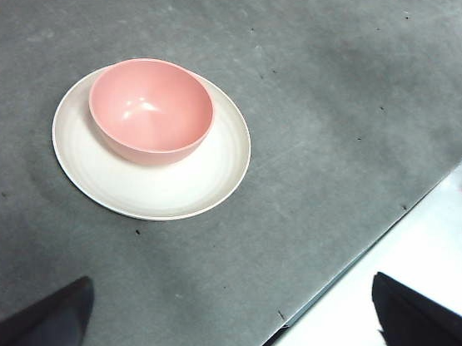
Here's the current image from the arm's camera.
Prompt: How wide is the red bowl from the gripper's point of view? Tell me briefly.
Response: Approximately 11.9 centimetres.

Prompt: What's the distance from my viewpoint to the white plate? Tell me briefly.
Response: Maybe 39.6 centimetres.

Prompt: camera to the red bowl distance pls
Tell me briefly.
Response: 42.9 centimetres.

